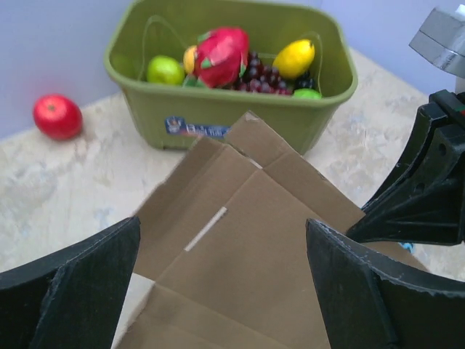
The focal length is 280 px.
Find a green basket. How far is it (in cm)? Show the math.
Pixel: (170, 114)
Edges: (107, 70), (357, 80)
Size in pixels = sqrt((357 - 107)^2 + (80 - 70)^2) = 250 px
Physical size ≈ 36.0 cm
Distance from the camera = focal length * physical size / size in pixels = 280 * 36.0 / 250 = 40.3 cm
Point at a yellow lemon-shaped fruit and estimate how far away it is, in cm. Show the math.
Pixel: (294, 59)
Edges: (280, 72), (312, 44)
Size in pixels = sqrt((312 - 280)^2 + (72 - 44)^2) = 43 px
Physical size ≈ 8.0 cm
Distance from the camera = focal length * physical size / size in pixels = 280 * 8.0 / 43 = 52.1 cm
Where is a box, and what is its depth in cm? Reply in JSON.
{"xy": [223, 250], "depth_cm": 23.3}
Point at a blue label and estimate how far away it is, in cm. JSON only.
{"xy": [176, 126], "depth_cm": 45.2}
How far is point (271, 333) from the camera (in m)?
0.282
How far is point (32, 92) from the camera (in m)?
0.498
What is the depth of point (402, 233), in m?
0.228
